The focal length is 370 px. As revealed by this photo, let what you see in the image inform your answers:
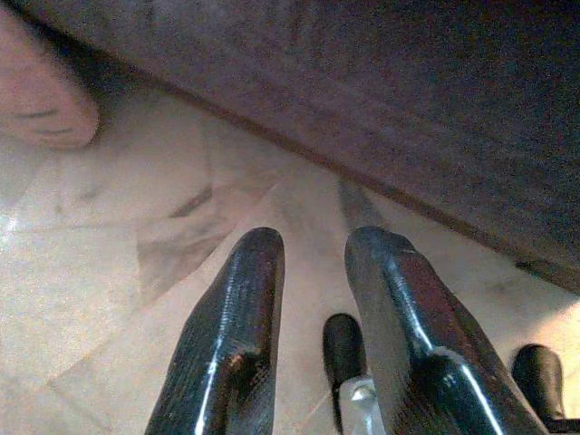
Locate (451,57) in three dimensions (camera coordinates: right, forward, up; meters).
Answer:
(0.107, 0.247, 0.108)

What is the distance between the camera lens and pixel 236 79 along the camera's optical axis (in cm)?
36.9

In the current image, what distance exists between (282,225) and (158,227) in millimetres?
240

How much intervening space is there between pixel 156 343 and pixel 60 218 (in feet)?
1.068

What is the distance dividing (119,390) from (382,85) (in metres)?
0.636

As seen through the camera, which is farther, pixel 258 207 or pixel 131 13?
pixel 258 207

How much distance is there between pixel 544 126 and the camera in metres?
0.247

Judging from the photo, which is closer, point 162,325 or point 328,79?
point 328,79

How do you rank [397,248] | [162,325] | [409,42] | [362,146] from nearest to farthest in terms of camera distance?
[397,248]
[409,42]
[362,146]
[162,325]

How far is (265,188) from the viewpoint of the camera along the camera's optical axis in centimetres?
70.3

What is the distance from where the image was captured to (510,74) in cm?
23.8

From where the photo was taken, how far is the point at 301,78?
1.043ft

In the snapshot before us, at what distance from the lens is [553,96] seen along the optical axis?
235 mm

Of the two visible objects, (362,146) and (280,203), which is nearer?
(362,146)

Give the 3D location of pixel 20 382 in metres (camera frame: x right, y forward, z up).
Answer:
(-0.480, 0.638, -0.293)

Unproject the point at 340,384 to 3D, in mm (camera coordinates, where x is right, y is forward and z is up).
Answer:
(73, 572, -264)

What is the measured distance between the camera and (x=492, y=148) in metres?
0.278

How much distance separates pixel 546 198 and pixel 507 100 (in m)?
0.093

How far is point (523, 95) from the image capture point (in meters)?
0.242

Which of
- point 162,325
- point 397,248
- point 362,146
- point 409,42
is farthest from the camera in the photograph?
point 162,325

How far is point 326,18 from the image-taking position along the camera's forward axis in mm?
263

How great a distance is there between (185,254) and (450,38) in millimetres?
564

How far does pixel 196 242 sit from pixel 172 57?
0.364 m
